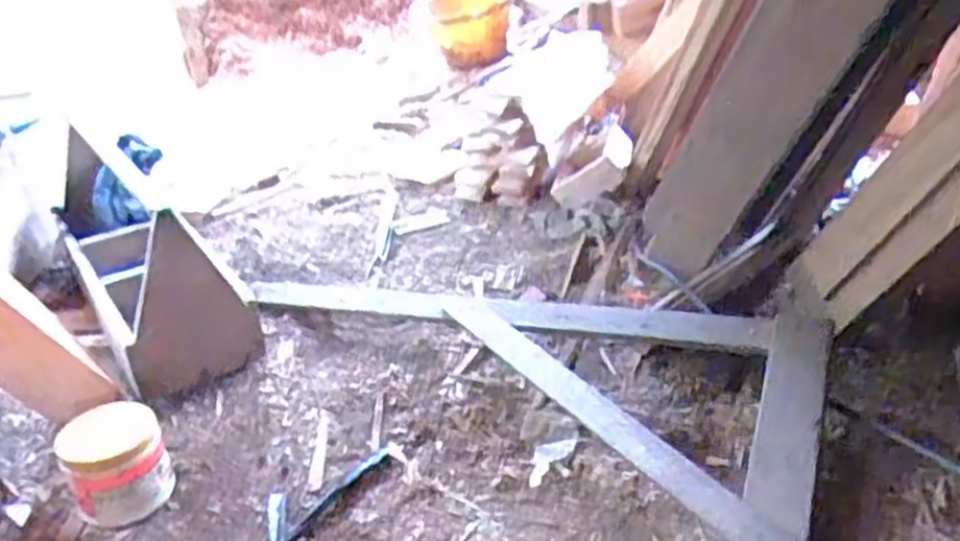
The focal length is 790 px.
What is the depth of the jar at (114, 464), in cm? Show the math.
Opposite edges: (93, 408), (140, 521)
Actual size ≈ 13.2 cm
Size in pixels = √((140 − 93)² + (521 − 408)²) = 122 px
Distance = focal length × actual size ÷ size in pixels = 790 × 13.2 ÷ 122 = 85.5 cm
